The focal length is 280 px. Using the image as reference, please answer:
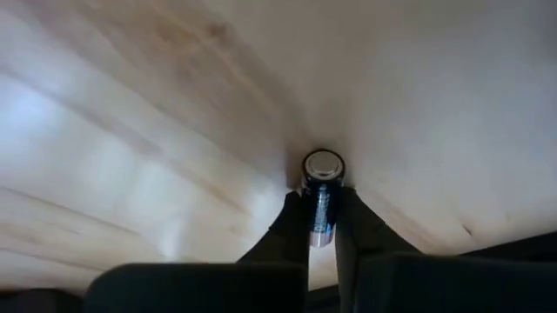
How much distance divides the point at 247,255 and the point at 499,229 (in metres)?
0.124

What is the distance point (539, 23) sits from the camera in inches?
2.22

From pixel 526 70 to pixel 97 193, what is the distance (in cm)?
13.4

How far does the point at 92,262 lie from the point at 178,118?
12.8cm

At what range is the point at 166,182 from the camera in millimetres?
97

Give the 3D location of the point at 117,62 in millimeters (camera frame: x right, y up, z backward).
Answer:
(-37, 21, -62)

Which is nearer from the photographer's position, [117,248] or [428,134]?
[428,134]

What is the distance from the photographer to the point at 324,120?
2.98 inches

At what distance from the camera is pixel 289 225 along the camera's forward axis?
0.252ft

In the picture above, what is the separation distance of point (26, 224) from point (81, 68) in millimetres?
98

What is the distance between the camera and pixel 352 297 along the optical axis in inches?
2.43

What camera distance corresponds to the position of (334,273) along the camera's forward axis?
0.240ft

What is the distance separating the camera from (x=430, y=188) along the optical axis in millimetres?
100

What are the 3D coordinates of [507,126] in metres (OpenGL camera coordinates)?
(0.063, 0.009, -0.078)

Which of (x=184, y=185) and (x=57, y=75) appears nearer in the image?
(x=57, y=75)

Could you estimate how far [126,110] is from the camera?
73mm

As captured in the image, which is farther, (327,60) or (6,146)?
(6,146)

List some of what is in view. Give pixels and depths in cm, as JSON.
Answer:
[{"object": "dark battery", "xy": [321, 191], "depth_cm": 8.8}]
